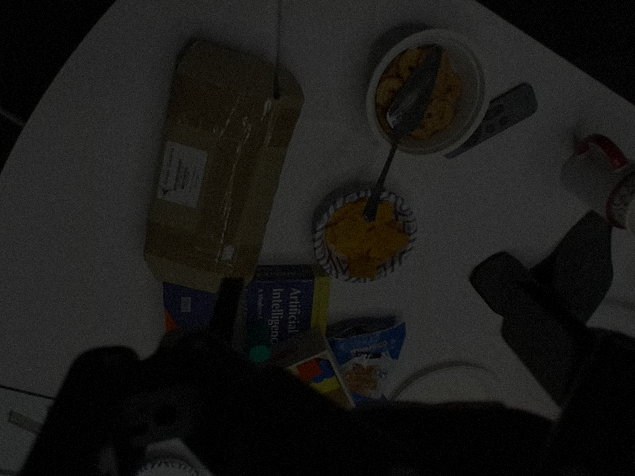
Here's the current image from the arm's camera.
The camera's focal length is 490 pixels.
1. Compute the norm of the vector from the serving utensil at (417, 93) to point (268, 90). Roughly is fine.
185 millimeters
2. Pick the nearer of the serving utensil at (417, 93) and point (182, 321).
the serving utensil at (417, 93)
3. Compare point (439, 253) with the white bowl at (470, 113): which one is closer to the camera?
the white bowl at (470, 113)
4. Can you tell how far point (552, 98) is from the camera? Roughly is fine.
686 millimeters
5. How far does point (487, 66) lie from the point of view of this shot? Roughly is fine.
595 millimeters
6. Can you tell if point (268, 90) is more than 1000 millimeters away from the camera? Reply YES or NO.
NO
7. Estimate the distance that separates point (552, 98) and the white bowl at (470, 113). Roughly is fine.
146 millimeters
